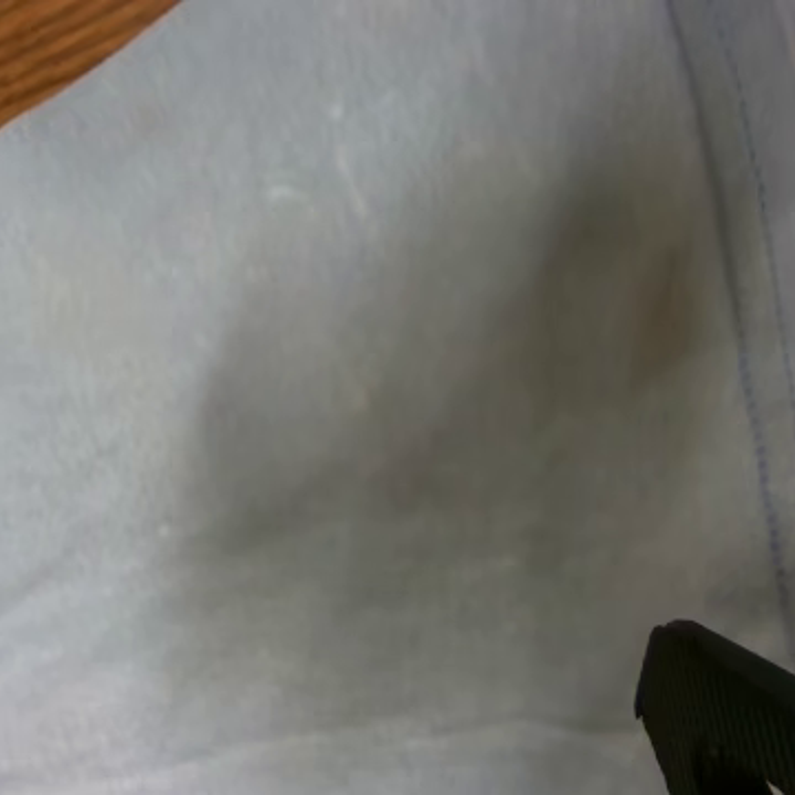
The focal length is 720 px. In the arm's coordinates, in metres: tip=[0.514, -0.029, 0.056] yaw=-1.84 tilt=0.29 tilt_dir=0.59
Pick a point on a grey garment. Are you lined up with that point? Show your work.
Grey garment: pixel (350, 385)
Spot straight below the gripper: (370, 495)
Gap right in the picture ≈ -0.005 m
Gap up in the picture ≈ 0.023 m
Picture right, in the arm's axes = (cos(yaw), sin(yaw)) = (cos(-1.84), sin(-1.84)) = (-0.266, -0.964)
Picture up, in the arm's axes = (-sin(yaw), cos(yaw)) = (0.964, -0.266)
Move = gap right · picture right + gap up · picture up = -0.005 · (-0.266, -0.964) + 0.023 · (0.964, -0.266) = (0.024, -0.001) m
Target = tip + move = (0.514, -0.029) + (0.024, -0.001) = (0.538, -0.030) m
Distance to move = √(0.024² + (-0.001)²) = 0.024 m
Lined up (within 0.02 m)? 0.024 ≥ 0.02, so no
